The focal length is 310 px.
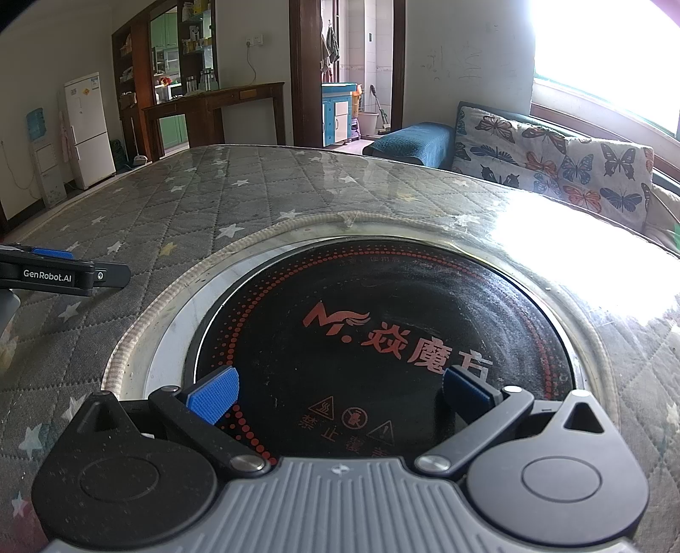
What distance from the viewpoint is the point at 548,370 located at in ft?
0.499

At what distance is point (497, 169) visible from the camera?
1.287m

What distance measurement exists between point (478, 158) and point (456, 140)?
15.7 centimetres

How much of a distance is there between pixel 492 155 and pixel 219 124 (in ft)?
6.332

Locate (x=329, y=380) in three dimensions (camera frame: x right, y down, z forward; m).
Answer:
(-0.005, 0.045, 0.153)

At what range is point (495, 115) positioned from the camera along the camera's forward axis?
1.283m

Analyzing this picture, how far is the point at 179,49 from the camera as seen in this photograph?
2.195 m

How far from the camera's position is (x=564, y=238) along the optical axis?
0.902 feet

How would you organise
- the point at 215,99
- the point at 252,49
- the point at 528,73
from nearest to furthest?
1. the point at 528,73
2. the point at 215,99
3. the point at 252,49

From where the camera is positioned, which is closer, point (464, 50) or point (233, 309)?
point (233, 309)

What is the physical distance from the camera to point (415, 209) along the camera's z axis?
1.004 ft

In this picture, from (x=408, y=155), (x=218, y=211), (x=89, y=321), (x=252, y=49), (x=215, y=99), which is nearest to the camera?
(x=89, y=321)

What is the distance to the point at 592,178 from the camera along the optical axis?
110.8cm

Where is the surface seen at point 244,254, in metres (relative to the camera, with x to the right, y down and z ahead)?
(-0.076, -0.029, 0.241)

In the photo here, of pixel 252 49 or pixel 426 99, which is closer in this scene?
pixel 426 99

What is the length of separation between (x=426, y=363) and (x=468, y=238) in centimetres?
14.9

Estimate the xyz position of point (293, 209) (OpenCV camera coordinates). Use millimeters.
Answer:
(-46, -80, 301)

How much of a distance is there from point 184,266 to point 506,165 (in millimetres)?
1509

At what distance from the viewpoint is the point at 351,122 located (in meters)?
3.201

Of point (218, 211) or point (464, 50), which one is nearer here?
point (218, 211)

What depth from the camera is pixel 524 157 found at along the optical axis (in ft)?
4.064

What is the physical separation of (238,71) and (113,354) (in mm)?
2738

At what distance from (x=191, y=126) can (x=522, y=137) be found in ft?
9.469
